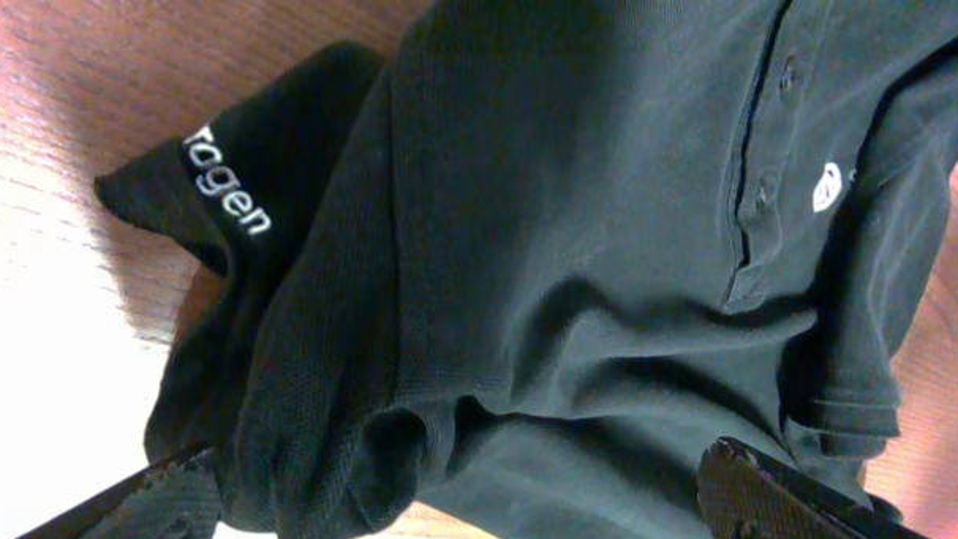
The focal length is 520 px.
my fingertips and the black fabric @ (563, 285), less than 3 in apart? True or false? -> False
